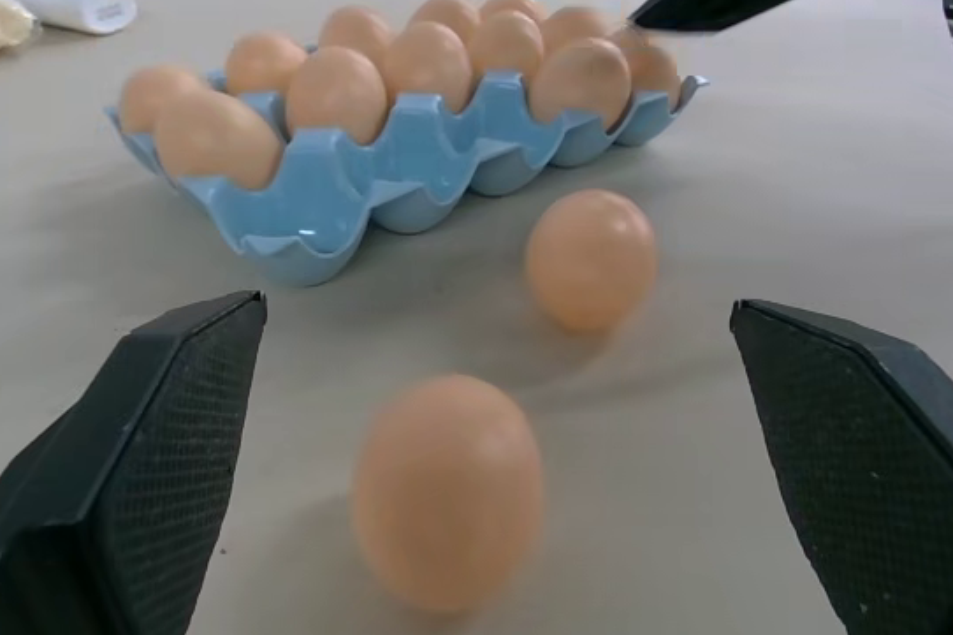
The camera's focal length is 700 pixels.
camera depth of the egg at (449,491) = 12.9cm
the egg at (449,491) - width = 3.8cm
